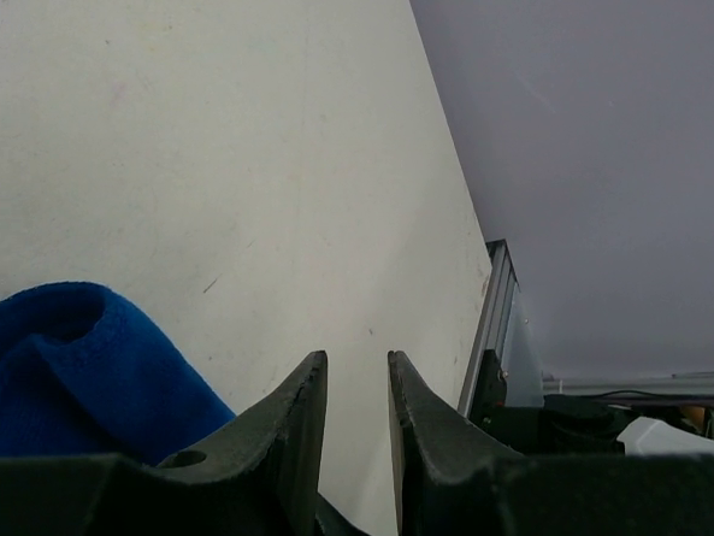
Measured against the claw, the blue cloth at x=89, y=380 lies left.
